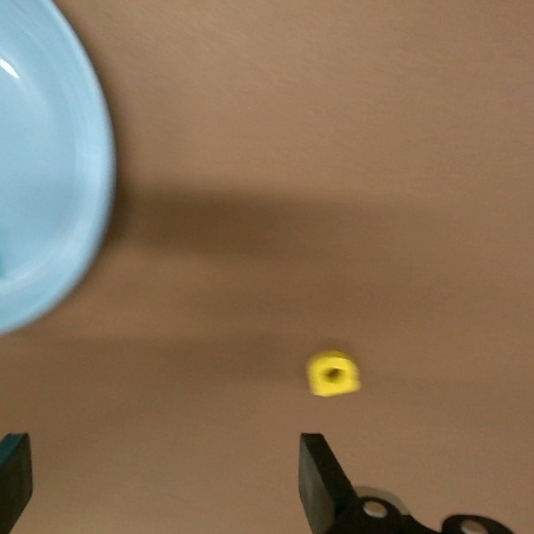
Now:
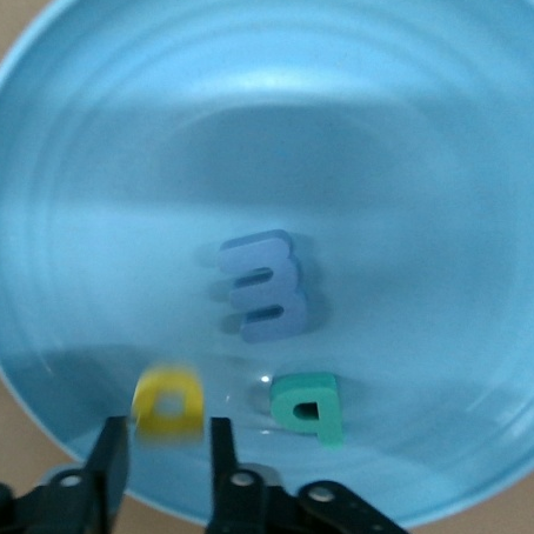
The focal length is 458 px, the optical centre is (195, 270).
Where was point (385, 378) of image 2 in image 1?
[13, 224]
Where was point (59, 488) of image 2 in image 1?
on the gripper
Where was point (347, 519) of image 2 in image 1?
on the gripper
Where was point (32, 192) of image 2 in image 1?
out of view
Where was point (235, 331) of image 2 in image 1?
out of view
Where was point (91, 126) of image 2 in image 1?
out of view
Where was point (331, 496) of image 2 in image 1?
on the gripper
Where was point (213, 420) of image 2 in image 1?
on the gripper
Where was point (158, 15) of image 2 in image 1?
out of view
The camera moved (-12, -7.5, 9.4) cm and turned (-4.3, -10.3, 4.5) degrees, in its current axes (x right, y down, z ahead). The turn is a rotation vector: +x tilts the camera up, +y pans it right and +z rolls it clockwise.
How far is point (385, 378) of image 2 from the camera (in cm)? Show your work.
Match in image 1: (13, 224)
Lens distortion: small
Corrected for the turn = (13, 224) rotated by (4.3, 10.3, -4.5) degrees = (98, 203)
Parallax in x = 98 - 385 = -287 px
Pixels from centre = 98 - 195 = -97 px
Depth = (focal length × move right - pixels from centre × move ahead) / parallax = (458 × (-12) - (-97) × 9.4) / (-287) = (-5496 - (-911.8)) / (-287) = -4584.2 / (-287) = 16.0 cm
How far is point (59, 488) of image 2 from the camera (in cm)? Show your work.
Match in image 1: it moves with the camera, so can't triangulate
Estimated depth ≈ 11.3 cm
